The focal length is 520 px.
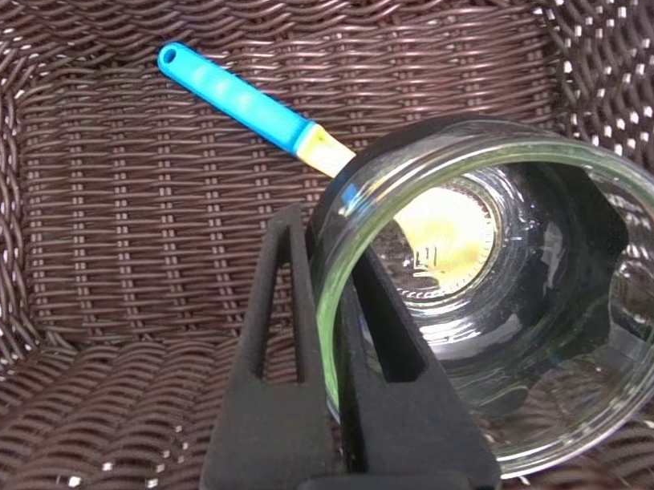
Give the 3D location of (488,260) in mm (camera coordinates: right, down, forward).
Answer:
(60, 6, 202)

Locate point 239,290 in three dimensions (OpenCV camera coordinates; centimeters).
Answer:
(-3.6, 1.9, 21.1)

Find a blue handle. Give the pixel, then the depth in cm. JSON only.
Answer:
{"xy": [233, 100], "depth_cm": 20.2}

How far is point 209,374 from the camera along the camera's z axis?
0.188m

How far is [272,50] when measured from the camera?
218 millimetres

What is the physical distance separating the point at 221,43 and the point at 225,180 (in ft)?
0.195

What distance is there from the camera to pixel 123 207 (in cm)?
21.4

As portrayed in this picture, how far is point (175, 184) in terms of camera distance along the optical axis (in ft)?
0.701

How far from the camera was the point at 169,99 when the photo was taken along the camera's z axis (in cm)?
21.8

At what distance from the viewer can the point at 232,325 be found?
0.211m

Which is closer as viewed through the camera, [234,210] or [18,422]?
[18,422]

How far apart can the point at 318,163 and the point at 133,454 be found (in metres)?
0.120

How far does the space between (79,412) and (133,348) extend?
4.1cm

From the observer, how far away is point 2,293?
20.3 cm

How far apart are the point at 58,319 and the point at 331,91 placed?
0.495 feet

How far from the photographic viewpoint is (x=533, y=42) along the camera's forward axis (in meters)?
0.212

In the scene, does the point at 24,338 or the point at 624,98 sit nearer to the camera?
the point at 624,98

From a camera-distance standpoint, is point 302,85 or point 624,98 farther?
point 302,85
